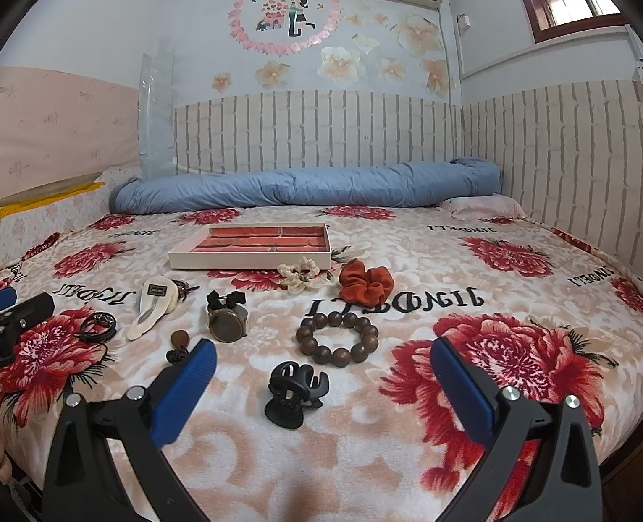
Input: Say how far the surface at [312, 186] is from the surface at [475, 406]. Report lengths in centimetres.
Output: 106.9 cm
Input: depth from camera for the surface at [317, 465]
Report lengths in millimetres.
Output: 139 mm
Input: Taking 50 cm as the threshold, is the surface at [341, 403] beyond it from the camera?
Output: no
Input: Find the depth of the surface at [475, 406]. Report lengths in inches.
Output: 2.5 in
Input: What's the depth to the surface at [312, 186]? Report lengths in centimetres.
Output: 106.5 cm
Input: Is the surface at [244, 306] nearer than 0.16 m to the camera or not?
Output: no
